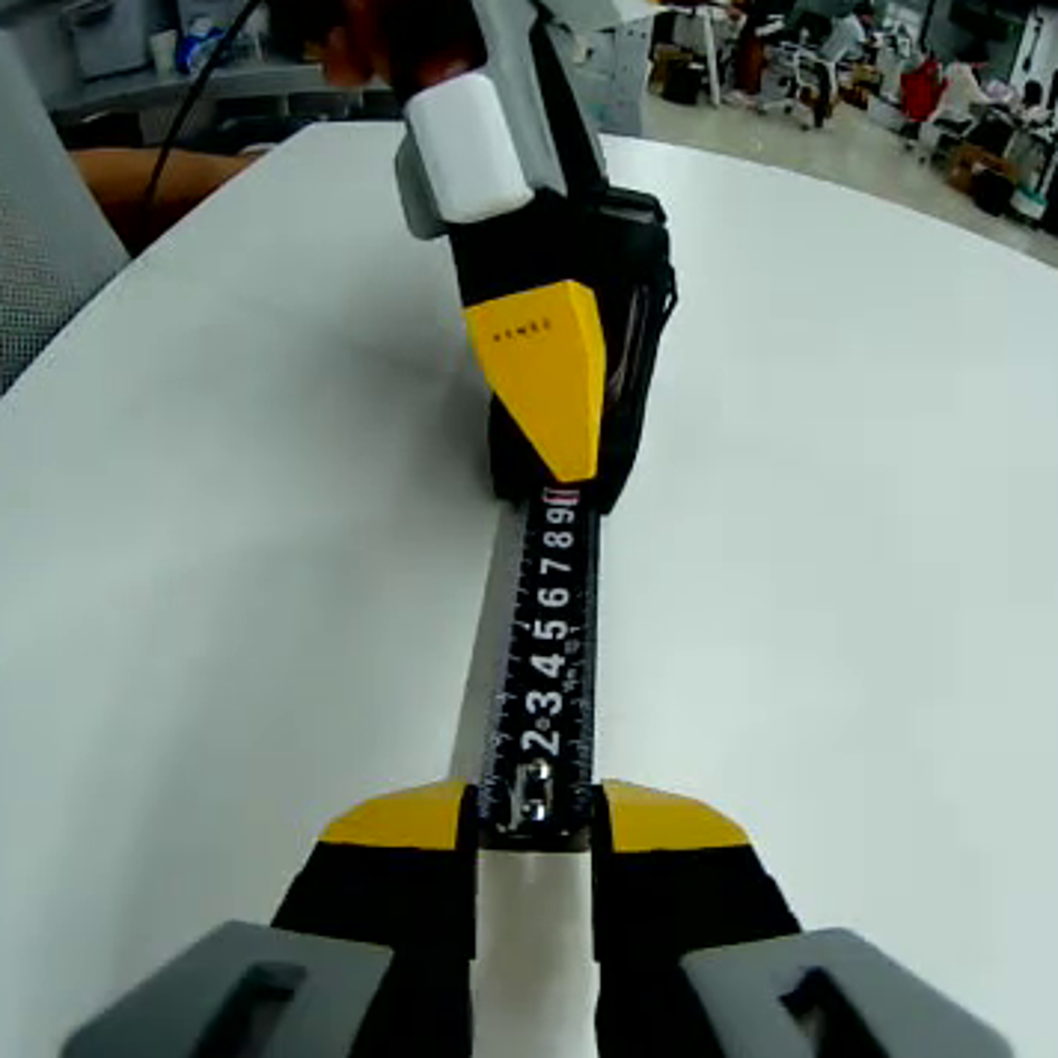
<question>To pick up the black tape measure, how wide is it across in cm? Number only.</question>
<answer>2.0</answer>
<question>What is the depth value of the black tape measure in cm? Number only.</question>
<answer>11.9</answer>
